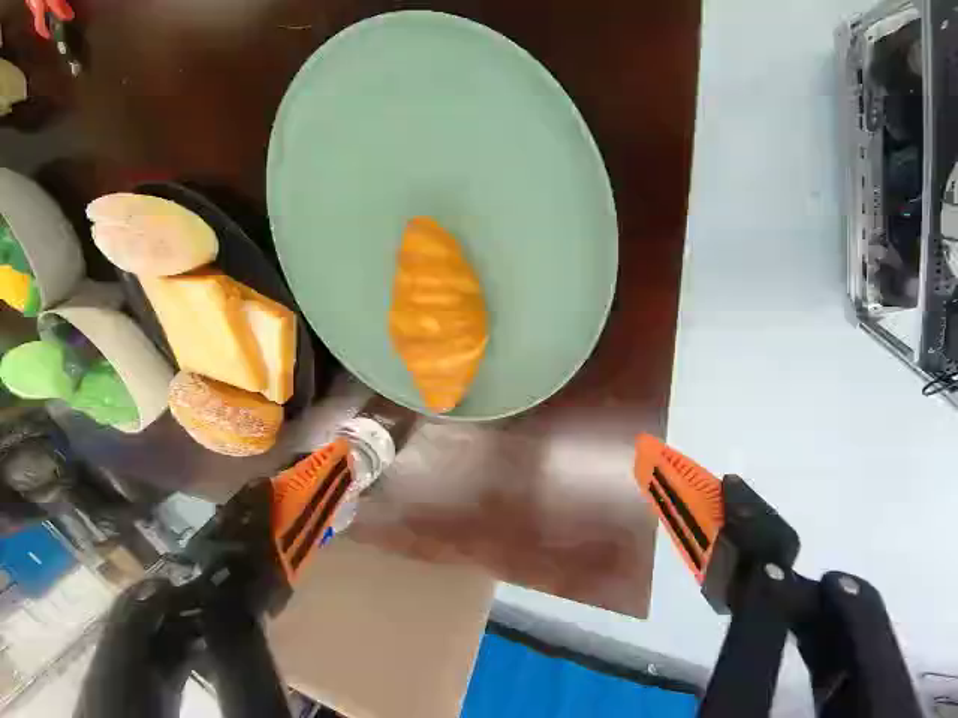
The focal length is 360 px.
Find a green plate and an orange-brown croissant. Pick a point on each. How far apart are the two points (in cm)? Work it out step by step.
Green plate: pixel (351, 195), depth: about 24.5 cm
Orange-brown croissant: pixel (437, 316), depth: about 22.7 cm
Difference across the image: about 10.7 cm
Depth difference = 24.5 - 22.7 = 1.8 cm
Straight-line distance = sqrt(difference across the image^2 + depth difference^2) = sqrt(10.7^2 + 1.8^2) = 10.9 cm
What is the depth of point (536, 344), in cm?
24.9
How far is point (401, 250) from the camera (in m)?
0.23
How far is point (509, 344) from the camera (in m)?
0.26
